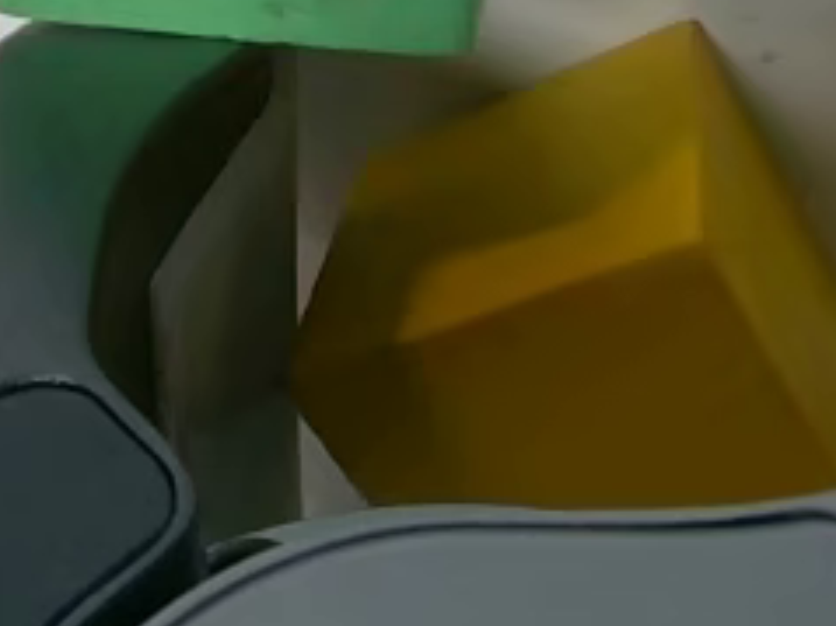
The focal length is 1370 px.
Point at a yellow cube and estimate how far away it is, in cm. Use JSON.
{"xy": [578, 306], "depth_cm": 11.0}
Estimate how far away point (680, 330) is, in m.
0.109
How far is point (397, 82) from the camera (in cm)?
14.3
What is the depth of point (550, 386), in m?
0.114
